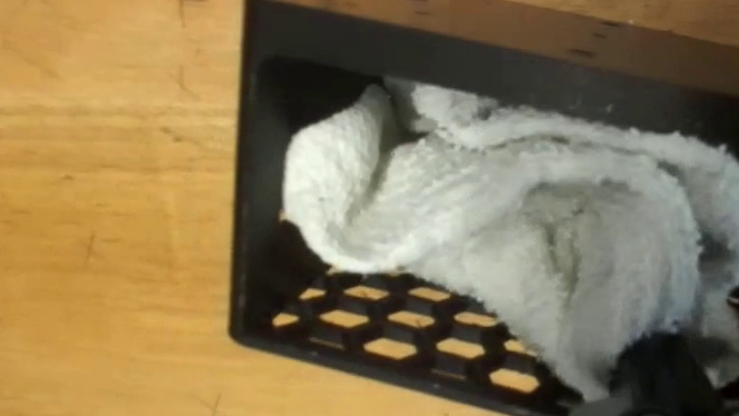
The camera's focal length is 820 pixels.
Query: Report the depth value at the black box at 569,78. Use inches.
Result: 6.0 in.
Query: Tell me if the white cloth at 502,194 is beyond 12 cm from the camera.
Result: Yep.
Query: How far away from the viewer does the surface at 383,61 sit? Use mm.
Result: 164 mm.
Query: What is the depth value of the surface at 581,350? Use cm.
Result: 15.6 cm.
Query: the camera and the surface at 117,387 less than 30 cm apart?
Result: Nope.
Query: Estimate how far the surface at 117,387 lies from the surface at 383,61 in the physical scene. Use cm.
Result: 27.5 cm.
